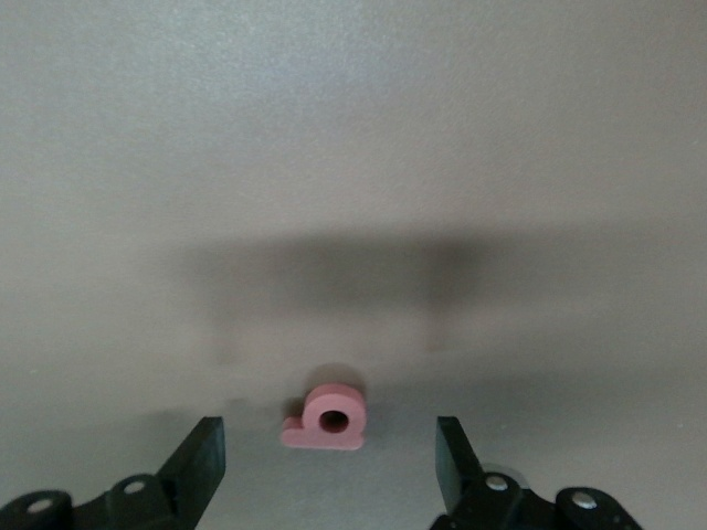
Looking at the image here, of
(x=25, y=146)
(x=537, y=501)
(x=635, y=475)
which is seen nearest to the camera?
(x=537, y=501)

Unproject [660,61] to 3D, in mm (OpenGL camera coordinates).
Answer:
(101, 70, -142)

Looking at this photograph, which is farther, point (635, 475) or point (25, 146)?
point (635, 475)

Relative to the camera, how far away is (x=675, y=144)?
15.0cm

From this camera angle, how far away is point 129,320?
6.31 inches

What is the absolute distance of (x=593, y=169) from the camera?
0.151 meters

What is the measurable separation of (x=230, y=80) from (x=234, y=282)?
69mm

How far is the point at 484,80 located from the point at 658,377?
0.462 ft

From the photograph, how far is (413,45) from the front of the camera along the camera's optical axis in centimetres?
13.8

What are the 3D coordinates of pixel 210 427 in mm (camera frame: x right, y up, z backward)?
(-49, -53, -143)

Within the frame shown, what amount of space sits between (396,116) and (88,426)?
171 mm

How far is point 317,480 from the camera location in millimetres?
185

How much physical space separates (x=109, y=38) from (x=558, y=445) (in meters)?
0.229

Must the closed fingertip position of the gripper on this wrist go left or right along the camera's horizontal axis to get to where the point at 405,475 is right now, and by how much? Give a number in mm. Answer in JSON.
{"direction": "right", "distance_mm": 32}

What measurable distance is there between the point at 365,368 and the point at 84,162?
12.5 centimetres

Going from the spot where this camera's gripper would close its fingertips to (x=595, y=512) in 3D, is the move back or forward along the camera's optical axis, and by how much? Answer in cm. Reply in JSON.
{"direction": "back", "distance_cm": 7.0}

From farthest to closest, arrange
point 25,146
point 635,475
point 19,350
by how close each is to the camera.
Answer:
point 635,475, point 19,350, point 25,146

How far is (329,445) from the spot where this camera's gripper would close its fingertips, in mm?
12

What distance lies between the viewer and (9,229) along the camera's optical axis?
149 millimetres

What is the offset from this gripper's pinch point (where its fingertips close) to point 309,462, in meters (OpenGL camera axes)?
(-0.010, -0.020, -0.018)

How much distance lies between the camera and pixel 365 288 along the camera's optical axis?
161 millimetres

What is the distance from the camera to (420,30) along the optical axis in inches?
5.38

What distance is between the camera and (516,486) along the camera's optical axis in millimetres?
108

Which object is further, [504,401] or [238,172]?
[504,401]

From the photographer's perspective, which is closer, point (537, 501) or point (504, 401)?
point (537, 501)

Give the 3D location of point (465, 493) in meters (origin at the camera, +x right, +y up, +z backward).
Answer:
(0.027, -0.056, -0.106)

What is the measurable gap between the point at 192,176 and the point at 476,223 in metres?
0.101
